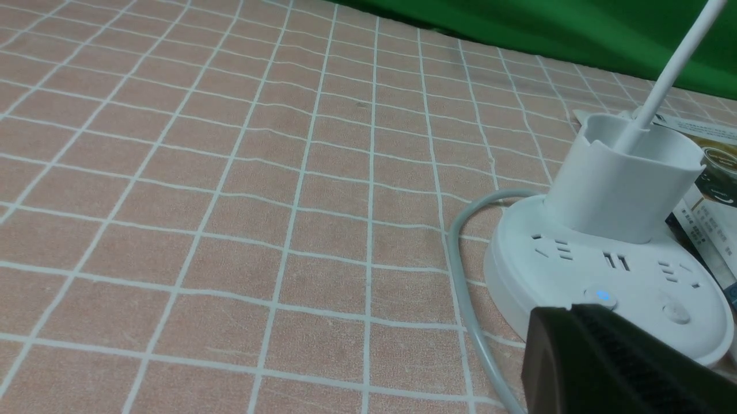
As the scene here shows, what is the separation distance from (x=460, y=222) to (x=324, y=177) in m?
0.100

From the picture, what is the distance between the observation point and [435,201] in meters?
0.370

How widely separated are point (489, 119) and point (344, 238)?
0.772 ft

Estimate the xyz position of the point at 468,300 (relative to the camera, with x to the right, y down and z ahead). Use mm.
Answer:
(55, 49, 292)

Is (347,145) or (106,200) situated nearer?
(106,200)

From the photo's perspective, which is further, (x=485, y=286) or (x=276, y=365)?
(x=485, y=286)

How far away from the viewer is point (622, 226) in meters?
0.311

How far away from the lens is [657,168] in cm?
28.5

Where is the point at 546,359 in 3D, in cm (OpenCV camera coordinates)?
(3.5, 2.9, 10.3)

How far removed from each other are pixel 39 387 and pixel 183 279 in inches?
3.11

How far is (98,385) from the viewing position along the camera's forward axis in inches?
8.74

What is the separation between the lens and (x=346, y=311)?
0.910ft

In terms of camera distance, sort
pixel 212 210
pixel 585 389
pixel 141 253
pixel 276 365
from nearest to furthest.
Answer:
pixel 585 389, pixel 276 365, pixel 141 253, pixel 212 210

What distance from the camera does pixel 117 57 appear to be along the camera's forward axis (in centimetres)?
44.8

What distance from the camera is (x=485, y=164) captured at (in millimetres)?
421

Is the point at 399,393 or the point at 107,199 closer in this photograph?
the point at 399,393

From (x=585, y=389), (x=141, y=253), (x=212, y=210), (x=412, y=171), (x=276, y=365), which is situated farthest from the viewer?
(x=412, y=171)

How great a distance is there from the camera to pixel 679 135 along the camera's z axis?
12.35 inches

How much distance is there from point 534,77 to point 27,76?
0.489 metres

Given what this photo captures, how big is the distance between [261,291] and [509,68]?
445 millimetres

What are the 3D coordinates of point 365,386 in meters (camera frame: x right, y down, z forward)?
(-0.002, 0.081, 0.245)

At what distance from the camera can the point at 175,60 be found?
46.2 centimetres

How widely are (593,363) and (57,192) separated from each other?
0.311m
